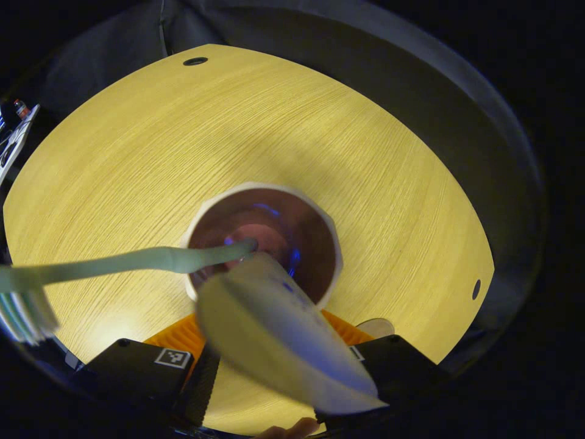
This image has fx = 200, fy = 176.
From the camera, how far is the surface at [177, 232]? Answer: 6.5 inches
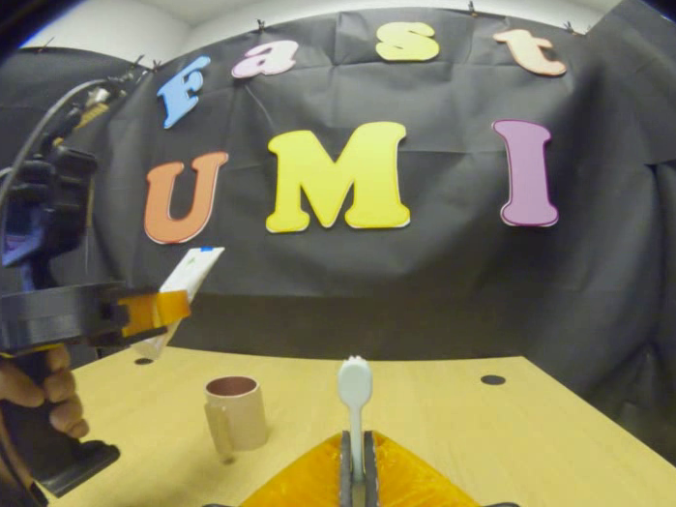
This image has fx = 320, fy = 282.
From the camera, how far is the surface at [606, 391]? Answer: 21.0 inches
